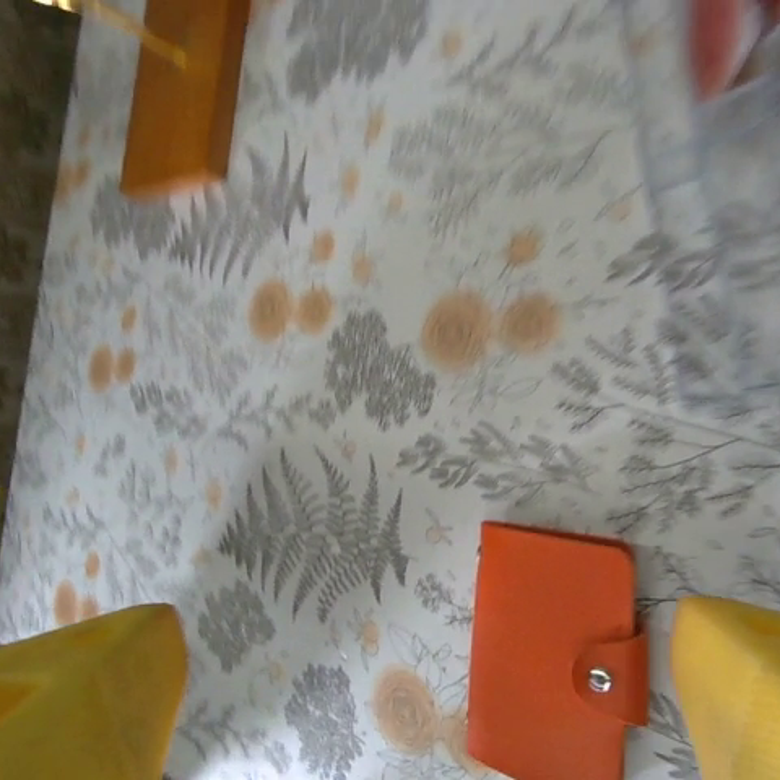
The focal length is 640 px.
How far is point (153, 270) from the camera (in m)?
0.506
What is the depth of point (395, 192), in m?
0.362
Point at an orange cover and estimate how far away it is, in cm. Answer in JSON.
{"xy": [554, 608], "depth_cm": 26.4}
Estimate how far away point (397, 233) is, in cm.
35.8
